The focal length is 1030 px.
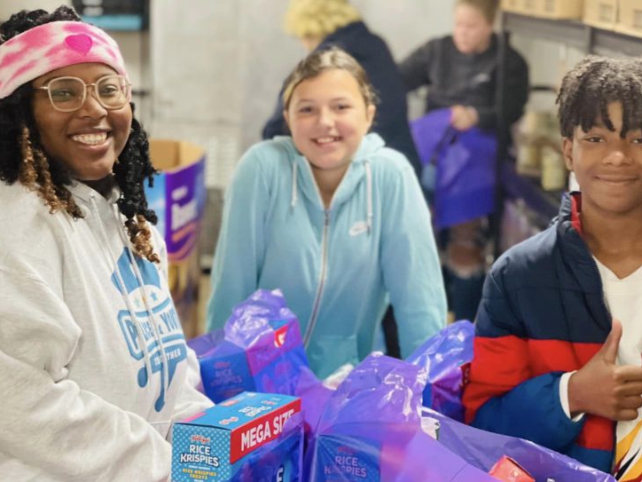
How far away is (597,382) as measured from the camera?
6.65ft

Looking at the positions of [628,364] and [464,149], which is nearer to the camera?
[628,364]

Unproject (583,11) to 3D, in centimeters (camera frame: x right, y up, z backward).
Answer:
(89, 77, -348)

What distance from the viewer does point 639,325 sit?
2045 millimetres

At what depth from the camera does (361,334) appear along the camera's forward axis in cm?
311

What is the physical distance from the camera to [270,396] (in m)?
2.05

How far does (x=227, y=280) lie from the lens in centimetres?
300

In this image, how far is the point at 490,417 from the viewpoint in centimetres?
222

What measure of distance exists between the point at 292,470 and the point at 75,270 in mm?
574

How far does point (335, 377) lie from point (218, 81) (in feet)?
12.1

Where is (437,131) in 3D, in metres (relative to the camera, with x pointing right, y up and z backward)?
(0.58, 0.54, -5.12)

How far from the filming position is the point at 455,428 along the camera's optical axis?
6.68 ft

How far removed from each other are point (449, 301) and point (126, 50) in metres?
2.50

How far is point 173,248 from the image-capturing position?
12.7ft

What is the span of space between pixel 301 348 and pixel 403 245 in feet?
1.84

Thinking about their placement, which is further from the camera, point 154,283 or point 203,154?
point 203,154

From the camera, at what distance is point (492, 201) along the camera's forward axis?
515 cm

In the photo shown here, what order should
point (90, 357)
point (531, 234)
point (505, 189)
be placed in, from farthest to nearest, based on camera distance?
point (505, 189)
point (531, 234)
point (90, 357)

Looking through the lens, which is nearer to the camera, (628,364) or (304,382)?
(628,364)

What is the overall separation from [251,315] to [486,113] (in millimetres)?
2831

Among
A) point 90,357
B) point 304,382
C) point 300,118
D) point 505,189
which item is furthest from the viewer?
point 505,189

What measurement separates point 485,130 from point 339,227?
229 cm

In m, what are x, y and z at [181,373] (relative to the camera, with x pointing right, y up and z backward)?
(-0.29, -0.27, -2.14)
